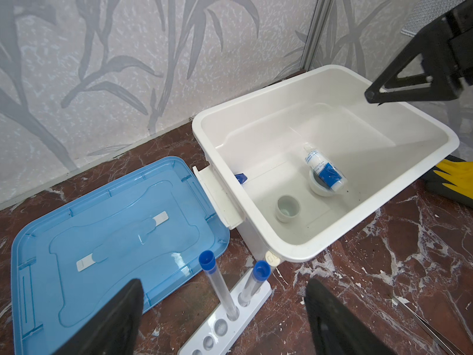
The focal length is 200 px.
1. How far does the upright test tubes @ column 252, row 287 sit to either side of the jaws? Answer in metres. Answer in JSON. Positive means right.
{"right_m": 0.032}
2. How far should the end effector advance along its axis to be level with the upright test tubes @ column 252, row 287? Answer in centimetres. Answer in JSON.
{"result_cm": 8.1}
